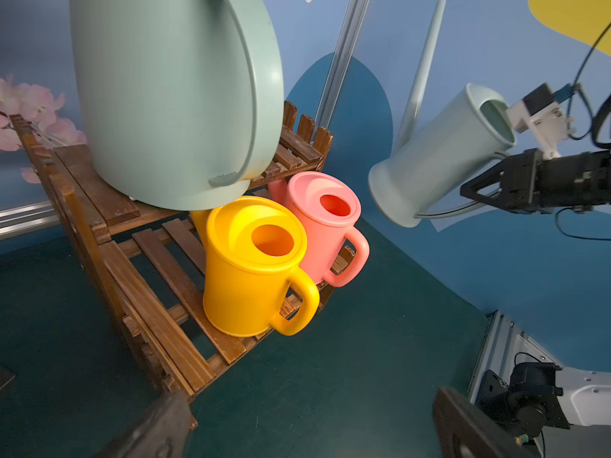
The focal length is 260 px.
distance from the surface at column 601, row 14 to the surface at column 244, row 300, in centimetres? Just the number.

67

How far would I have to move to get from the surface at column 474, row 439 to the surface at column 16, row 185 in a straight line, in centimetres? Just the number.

56

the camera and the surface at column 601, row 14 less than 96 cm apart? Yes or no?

Yes

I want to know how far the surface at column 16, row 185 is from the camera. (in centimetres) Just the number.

38

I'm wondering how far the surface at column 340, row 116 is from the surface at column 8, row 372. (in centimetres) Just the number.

78

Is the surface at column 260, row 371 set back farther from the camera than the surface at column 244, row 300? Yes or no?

Yes

